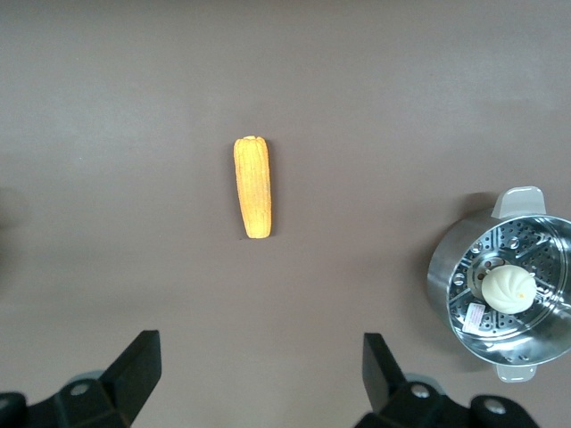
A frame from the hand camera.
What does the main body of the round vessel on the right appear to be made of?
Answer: Shiny metal
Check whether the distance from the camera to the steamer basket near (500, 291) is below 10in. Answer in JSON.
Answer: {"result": false}
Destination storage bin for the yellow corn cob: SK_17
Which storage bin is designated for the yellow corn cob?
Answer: SK_17
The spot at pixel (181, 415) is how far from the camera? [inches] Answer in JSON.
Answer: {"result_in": 24.8}
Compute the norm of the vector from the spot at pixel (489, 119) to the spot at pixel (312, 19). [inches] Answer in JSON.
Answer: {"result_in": 12.3}
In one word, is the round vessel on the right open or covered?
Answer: Open
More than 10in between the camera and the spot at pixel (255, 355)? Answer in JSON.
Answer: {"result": true}
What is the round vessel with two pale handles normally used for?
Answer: Cooking food
